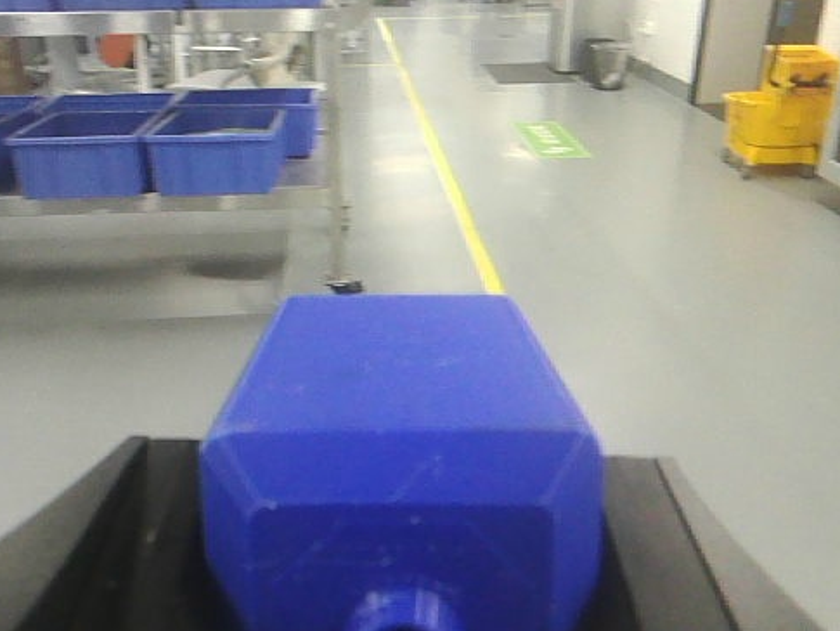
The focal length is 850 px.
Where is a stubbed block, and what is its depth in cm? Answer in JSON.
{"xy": [397, 378], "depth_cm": 10.7}
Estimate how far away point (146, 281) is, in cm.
273.5
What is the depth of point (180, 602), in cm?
9.1
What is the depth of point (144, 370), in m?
2.246
